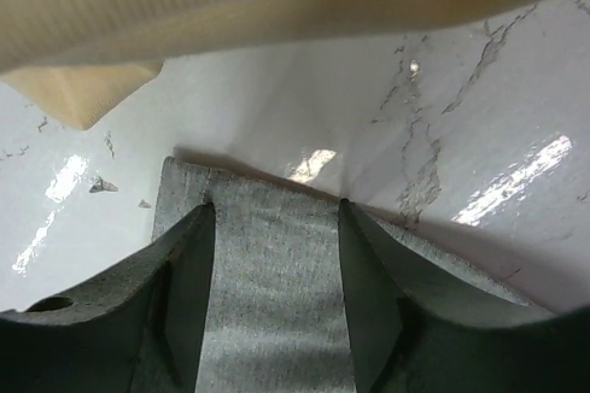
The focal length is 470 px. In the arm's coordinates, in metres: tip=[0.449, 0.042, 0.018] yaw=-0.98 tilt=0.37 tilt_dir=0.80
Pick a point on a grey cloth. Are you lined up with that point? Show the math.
Grey cloth: pixel (276, 367)
Where the gripper would land: (275, 206)
Offset right in the image ≈ 0.000 m
Offset up in the image ≈ -0.076 m
Image right, in the arm's axes = (cos(yaw), sin(yaw)) = (cos(-0.98), sin(-0.98)) = (0.557, -0.830)
Image up, in the arm's axes = (-sin(yaw), cos(yaw)) = (0.830, 0.557)
Move = offset right × image right + offset up × image up = 0.000 × (0.557, -0.830) + (-0.076) × (0.830, 0.557) = (-0.063, -0.042) m
New position = tip + move = (0.449, 0.042) + (-0.063, -0.042) = (0.386, 0.000) m
Length of the move = √((-0.063)² + (-0.042)²) = 0.076 m
Lined up (within 0.02 m)? 0.076 ≥ 0.02, so no
